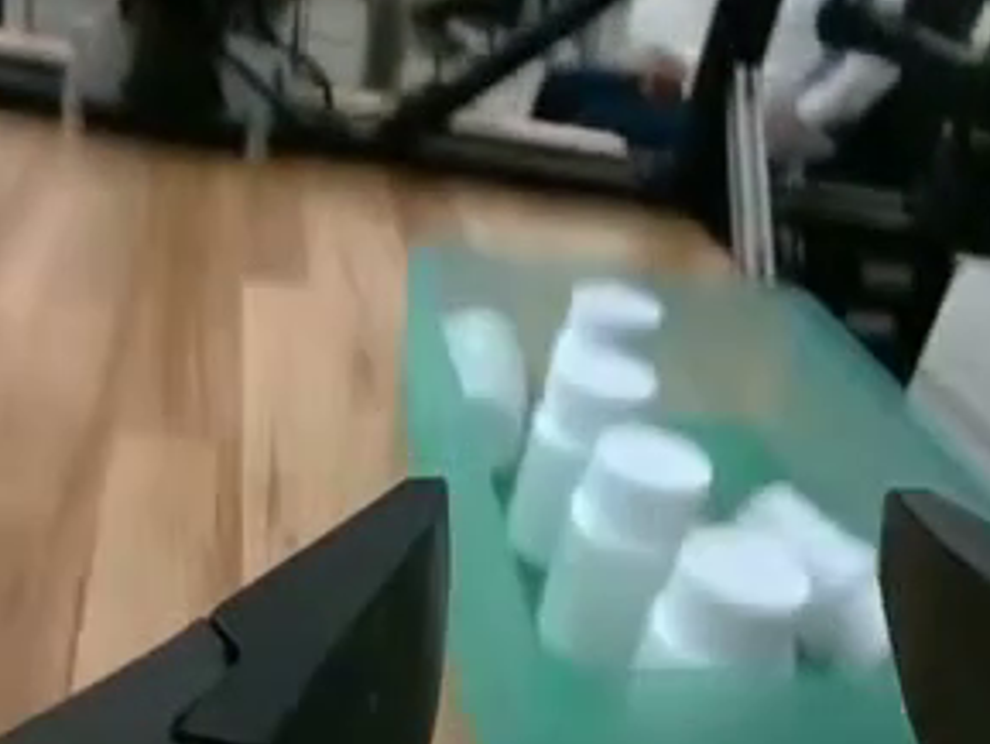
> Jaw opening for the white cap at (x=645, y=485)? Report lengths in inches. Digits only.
1.3
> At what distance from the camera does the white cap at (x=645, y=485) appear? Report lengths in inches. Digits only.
12.5
